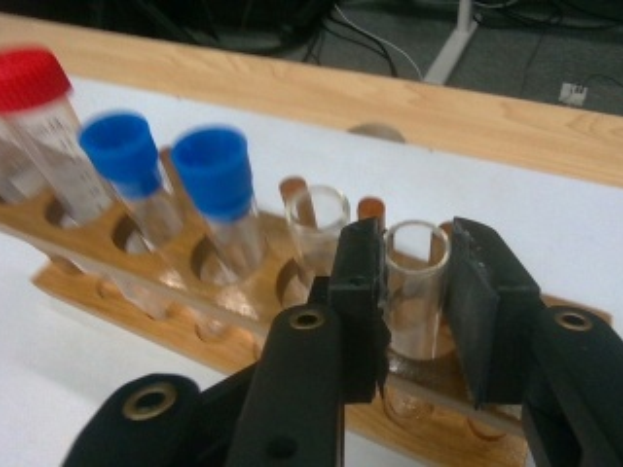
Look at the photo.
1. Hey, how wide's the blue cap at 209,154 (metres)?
0.014 m
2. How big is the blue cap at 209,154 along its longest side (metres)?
0.021 m
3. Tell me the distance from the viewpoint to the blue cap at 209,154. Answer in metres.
0.094 m
